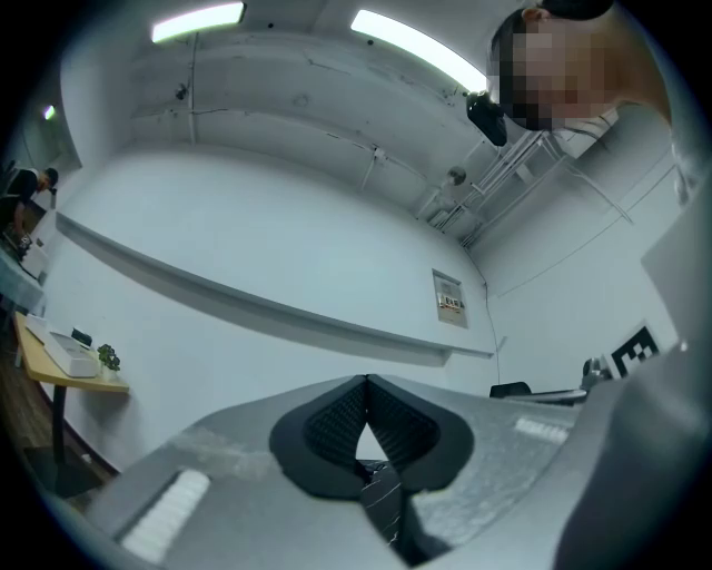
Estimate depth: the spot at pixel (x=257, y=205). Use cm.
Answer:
110.0 centimetres
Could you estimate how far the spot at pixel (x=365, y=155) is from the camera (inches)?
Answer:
57.7 inches
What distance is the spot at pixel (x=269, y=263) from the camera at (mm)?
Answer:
933 millimetres
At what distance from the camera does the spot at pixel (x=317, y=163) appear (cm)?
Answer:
156.9 centimetres
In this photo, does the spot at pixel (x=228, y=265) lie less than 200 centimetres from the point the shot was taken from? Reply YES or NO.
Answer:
YES
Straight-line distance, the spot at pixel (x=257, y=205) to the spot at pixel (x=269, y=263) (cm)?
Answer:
56.5 centimetres
